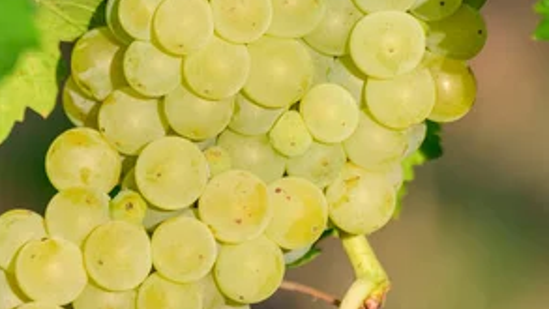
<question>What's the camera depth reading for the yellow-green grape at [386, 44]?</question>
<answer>391 millimetres</answer>
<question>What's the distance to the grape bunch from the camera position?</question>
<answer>381 millimetres</answer>
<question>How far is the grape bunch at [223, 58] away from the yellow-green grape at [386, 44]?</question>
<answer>34 millimetres</answer>
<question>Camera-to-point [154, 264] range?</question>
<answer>385 millimetres</answer>
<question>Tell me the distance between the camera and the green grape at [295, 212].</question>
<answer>390 millimetres</answer>
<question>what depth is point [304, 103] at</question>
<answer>393 millimetres</answer>
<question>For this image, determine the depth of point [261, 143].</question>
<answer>394 millimetres</answer>
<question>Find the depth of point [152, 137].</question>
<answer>389 millimetres</answer>
